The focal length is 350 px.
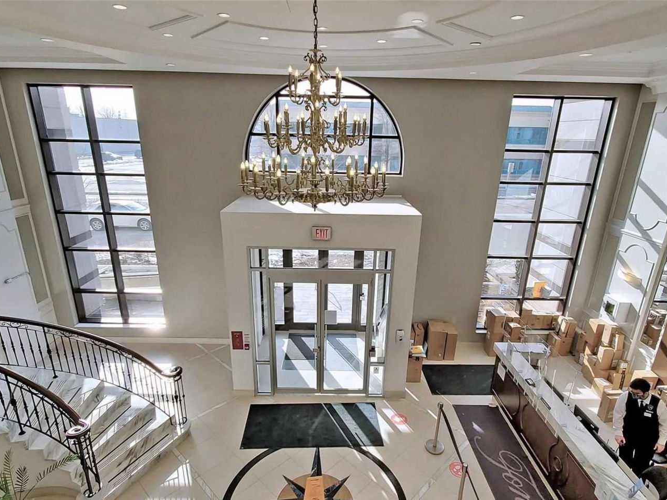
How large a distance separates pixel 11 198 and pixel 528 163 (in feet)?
28.0

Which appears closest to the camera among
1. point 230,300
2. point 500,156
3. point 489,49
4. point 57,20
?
point 57,20

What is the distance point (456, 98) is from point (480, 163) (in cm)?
112

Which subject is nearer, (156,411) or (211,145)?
(156,411)

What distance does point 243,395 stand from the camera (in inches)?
212

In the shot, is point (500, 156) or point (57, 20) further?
point (500, 156)

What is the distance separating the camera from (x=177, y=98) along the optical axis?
5512 mm

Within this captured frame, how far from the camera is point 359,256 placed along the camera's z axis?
5.17 meters

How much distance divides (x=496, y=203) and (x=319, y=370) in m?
4.08

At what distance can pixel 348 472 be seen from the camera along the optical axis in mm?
4182

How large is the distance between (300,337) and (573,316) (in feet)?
17.2

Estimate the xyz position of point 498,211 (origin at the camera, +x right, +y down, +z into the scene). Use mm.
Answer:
(2906, -676, 6270)

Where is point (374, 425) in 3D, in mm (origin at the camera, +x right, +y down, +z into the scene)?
(566, 2438, 4908)

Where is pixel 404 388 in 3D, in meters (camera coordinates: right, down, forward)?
(1.10, 2.16, 5.51)

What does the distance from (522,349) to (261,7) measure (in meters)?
5.12

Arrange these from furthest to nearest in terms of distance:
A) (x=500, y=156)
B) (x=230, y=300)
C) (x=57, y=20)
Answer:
1. (x=500, y=156)
2. (x=230, y=300)
3. (x=57, y=20)

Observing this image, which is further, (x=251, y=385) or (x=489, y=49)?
(x=251, y=385)

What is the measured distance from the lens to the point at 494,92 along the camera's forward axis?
5.58 meters

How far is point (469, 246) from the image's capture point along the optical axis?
6.30m

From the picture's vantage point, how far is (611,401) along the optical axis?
508 cm

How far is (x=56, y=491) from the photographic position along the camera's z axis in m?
3.84

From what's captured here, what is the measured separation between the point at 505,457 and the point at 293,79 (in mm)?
4930

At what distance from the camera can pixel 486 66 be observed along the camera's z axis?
14.8 feet
